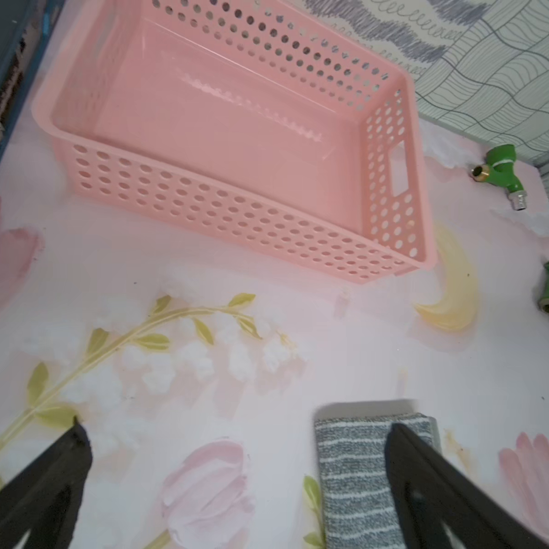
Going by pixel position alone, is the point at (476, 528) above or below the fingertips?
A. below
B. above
A
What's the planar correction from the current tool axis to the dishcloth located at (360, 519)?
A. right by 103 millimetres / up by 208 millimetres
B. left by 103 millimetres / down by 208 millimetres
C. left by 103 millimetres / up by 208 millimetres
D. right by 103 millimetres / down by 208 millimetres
D
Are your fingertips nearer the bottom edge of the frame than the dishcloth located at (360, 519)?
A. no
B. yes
A
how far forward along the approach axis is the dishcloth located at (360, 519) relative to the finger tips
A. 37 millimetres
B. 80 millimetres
B
